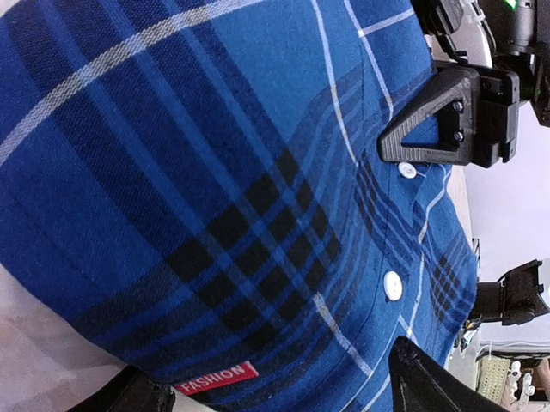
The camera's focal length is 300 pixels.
Input: How do I reposition the tool tip sideways and up or down so it's aimed at the white button at x=392, y=281?
a) right: 1.9 in, up: 0.2 in
b) left: 1.9 in, up: 0.2 in
Output: a
Input: Along the direction of approach, how far does the white button at x=392, y=281 lie ahead of the tips?
a) 1.2 in
b) 2.4 in
c) 3.4 in
d) 1.7 in
Output: a
Input: To grab the blue cloth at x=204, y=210, do I steer left or right?
a) left
b) right
Output: a
Input: wrist view, how much up or down to line the jaws with the blue cloth?
a) down: 2.2 in
b) up: 2.2 in
Output: b
